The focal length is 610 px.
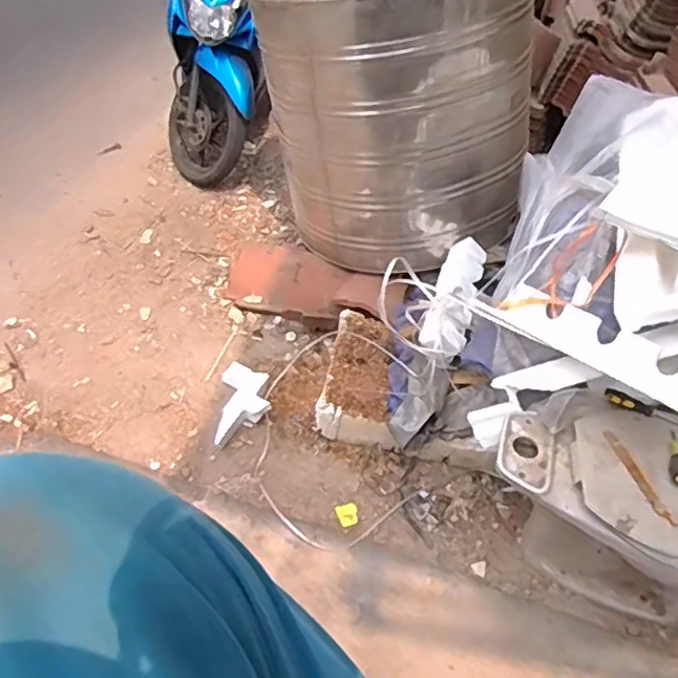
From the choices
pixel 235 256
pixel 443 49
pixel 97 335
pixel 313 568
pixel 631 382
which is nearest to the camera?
pixel 631 382

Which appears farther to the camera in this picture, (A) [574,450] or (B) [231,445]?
(B) [231,445]

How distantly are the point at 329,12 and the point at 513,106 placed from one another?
0.61 m

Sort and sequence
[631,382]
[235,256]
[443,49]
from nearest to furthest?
[631,382] < [443,49] < [235,256]

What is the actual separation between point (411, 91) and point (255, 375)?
37.34 inches

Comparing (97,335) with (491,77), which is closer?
(491,77)

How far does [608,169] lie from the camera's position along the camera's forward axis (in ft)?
5.47

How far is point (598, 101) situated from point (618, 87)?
0.09m

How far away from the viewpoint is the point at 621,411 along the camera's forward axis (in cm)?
139.4

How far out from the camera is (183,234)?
234.6cm

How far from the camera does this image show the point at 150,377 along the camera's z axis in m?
1.88

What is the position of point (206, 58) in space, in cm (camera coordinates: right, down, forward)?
(-52.5, -110.8, 232.3)

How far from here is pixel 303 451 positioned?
1.74 meters

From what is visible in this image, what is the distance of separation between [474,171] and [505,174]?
0.11m

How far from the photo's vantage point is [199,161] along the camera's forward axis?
255.7 centimetres

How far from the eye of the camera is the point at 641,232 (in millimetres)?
1309

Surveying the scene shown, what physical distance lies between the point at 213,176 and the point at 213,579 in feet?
8.16

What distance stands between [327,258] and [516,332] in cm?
81.0

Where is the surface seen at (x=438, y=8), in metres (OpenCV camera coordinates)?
(0.258, -0.869, 1.578)

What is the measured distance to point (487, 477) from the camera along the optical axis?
1735 mm

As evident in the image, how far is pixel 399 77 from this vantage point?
170.4 cm

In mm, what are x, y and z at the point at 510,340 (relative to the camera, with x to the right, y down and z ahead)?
(410, 0, 1498)

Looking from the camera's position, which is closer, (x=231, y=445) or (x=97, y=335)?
(x=231, y=445)
